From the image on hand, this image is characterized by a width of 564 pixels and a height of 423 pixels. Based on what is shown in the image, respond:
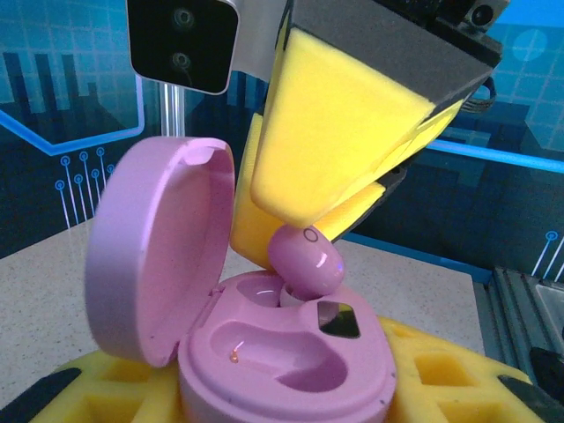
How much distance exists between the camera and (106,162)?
0.674 meters

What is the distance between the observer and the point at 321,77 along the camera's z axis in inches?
2.76

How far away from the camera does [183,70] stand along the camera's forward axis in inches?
5.73

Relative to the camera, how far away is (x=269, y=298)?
8.3 centimetres

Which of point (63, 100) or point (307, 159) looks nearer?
point (307, 159)

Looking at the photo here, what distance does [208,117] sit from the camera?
77.3 cm

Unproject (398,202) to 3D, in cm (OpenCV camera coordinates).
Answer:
(22.9, -1.7, 67.3)

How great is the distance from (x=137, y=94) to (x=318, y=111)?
735 mm

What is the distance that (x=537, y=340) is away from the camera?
47.3 cm

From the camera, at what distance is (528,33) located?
51.1 cm

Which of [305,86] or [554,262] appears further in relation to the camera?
[554,262]

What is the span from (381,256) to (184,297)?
0.605m

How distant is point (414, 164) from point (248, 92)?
36.2 centimetres

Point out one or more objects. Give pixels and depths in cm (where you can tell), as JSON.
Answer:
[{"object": "pink earbud", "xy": [307, 257], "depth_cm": 7.9}, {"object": "lid", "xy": [159, 265]}]

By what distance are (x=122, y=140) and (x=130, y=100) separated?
0.082 metres

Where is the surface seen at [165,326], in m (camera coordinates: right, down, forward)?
(-0.021, 0.021, 0.063)

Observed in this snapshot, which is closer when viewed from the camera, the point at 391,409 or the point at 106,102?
the point at 391,409

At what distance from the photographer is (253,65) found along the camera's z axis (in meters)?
0.154
